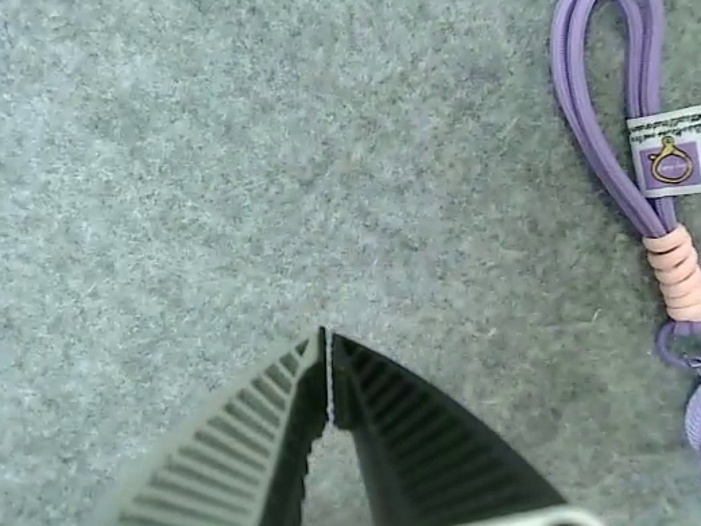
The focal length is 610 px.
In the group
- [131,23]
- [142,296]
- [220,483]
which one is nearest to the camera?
[220,483]

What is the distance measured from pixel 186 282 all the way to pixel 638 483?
0.208 m

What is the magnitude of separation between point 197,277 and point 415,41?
0.112m

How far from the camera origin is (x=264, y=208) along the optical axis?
0.704 feet

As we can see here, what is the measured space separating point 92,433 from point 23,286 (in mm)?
64

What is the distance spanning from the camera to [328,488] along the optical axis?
255mm

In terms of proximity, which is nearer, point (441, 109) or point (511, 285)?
point (441, 109)

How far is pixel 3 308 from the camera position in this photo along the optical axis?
22.3 cm

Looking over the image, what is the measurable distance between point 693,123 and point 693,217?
44 mm

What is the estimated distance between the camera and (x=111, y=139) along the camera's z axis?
0.205 m

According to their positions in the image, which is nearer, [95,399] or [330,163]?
[330,163]

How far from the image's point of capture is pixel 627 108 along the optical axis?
20.7cm

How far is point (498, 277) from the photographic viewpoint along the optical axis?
8.94 inches

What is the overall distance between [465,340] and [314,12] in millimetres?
130

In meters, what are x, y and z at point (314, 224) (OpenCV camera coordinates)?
(-0.013, -0.014, 0.217)

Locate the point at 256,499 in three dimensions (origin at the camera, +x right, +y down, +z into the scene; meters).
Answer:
(-0.012, 0.032, 0.083)

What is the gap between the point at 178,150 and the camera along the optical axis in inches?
8.12

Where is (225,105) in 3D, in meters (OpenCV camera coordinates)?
(-0.041, -0.052, 0.202)

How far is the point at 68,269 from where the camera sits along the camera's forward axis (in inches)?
8.63

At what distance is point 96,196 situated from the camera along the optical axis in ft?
0.691

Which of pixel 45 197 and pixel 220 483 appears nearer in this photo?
pixel 220 483

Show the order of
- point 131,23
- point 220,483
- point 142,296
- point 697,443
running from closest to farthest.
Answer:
point 220,483 → point 131,23 → point 142,296 → point 697,443

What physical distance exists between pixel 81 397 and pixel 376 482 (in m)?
0.181
